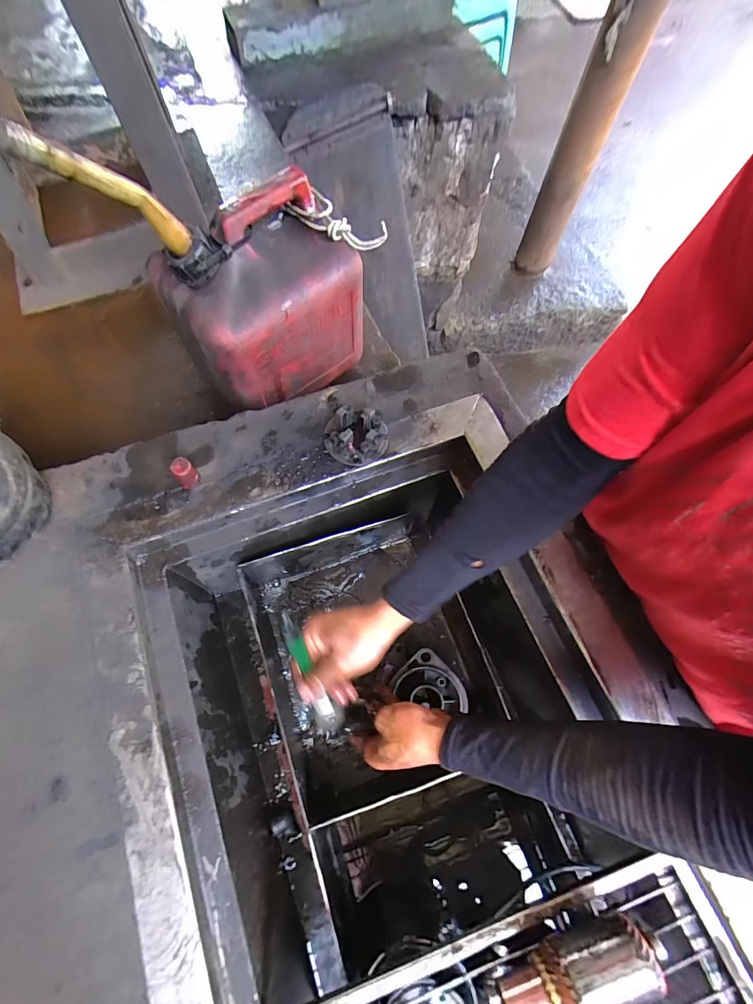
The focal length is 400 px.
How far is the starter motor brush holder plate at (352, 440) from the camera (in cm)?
48.1
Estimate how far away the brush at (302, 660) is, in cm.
43.7
